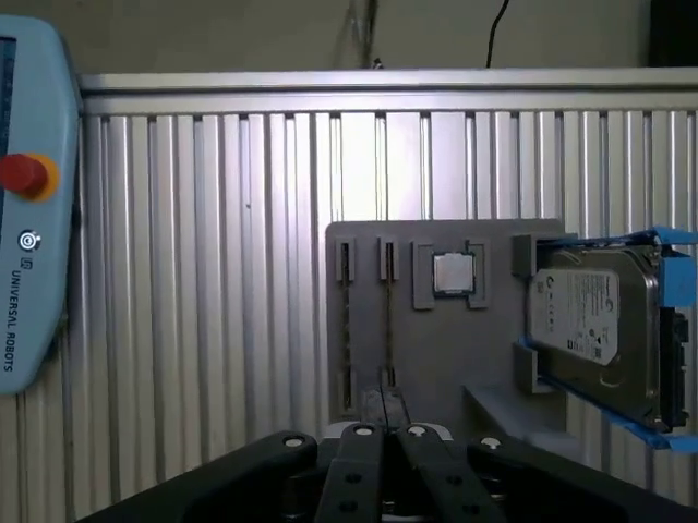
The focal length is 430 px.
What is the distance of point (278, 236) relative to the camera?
14.60 inches

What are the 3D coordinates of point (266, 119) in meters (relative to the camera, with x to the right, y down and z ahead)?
(-0.071, -0.127, 0.371)

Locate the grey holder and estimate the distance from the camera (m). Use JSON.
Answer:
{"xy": [436, 361], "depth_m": 0.367}

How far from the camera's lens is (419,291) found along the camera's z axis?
359 mm

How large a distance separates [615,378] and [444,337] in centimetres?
13.7

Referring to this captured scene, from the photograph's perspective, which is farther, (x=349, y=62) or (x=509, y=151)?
(x=349, y=62)

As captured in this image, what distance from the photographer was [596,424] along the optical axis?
379mm

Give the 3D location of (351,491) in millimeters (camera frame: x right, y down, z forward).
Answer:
(0, 44, 83)

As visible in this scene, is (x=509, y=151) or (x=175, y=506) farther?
(x=509, y=151)

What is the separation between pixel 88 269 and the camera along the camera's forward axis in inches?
14.47

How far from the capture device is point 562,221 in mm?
374

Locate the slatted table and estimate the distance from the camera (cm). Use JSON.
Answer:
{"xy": [219, 274], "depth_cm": 37.0}

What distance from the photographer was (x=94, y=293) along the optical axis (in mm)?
368

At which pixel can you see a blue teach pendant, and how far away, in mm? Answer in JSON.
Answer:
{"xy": [27, 218], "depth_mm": 327}

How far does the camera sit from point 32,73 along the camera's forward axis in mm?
326

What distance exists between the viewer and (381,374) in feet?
1.169

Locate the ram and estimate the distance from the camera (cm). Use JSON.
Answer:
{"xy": [389, 328], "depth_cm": 36.2}

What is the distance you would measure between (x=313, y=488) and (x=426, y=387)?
0.919ft

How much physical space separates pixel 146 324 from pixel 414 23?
0.998m

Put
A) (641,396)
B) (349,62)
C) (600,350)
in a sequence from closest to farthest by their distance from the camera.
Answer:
(641,396)
(600,350)
(349,62)

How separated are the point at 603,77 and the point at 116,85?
421mm
